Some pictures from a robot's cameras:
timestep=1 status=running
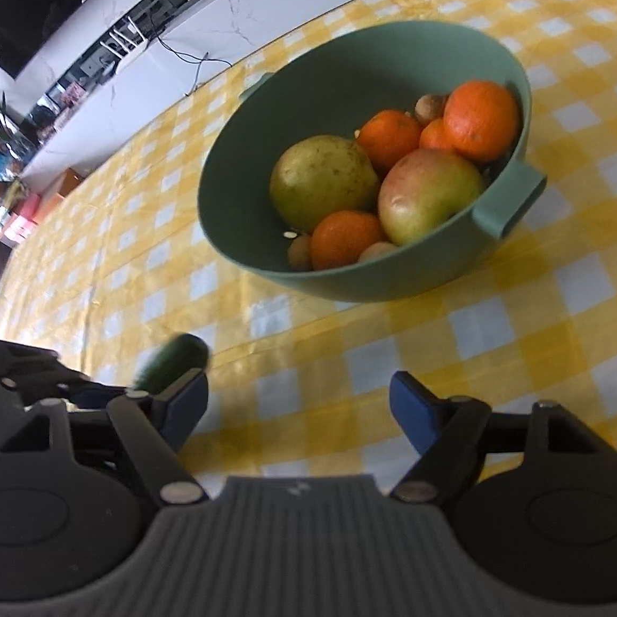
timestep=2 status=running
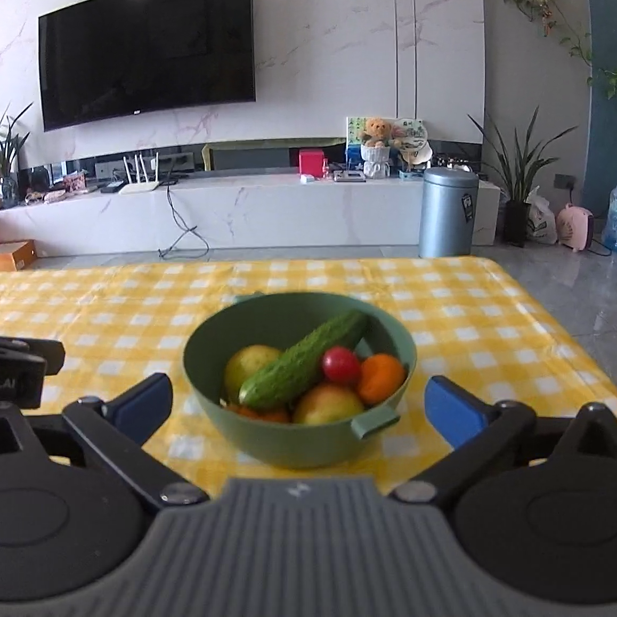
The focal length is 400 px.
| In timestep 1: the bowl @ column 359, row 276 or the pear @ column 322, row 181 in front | The bowl |
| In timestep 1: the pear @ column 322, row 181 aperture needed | 2.7 inches |
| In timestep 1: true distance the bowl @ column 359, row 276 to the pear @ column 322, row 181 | 3.3 inches |
